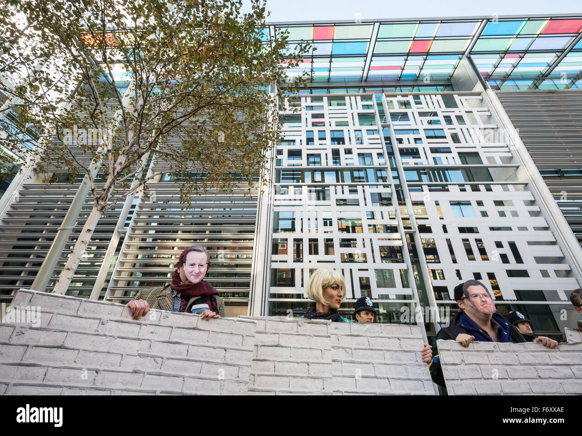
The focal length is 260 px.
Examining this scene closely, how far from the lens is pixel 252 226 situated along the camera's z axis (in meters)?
6.41

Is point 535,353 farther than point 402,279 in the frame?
No

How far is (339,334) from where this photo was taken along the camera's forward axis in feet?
6.59

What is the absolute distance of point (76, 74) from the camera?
5.40 m

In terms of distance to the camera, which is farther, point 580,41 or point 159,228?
point 580,41

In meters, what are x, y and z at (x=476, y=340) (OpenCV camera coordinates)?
(1.61, 1.07, 2.24)

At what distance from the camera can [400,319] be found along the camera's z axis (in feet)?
17.7

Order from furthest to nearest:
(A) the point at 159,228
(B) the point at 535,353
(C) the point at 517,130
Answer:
1. (C) the point at 517,130
2. (A) the point at 159,228
3. (B) the point at 535,353

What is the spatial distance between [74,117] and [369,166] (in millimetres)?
6968

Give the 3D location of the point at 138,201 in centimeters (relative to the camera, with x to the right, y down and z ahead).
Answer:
(-407, -43, 686)

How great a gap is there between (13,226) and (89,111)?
4.22 metres

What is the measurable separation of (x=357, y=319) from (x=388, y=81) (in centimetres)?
1093

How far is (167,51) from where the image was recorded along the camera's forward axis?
479 cm

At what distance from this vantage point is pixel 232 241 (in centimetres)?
631

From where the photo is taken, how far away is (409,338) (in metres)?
2.05

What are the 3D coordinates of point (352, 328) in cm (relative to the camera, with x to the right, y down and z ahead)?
(49, 87, 203)

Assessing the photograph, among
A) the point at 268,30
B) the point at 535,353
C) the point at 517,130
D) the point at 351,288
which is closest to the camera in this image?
the point at 535,353

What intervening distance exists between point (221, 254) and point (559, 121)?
11.3 metres

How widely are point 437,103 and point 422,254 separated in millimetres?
5811

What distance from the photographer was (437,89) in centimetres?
1069

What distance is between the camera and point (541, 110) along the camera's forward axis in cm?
869

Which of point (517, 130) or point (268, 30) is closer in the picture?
point (517, 130)

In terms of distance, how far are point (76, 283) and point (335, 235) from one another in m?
6.08
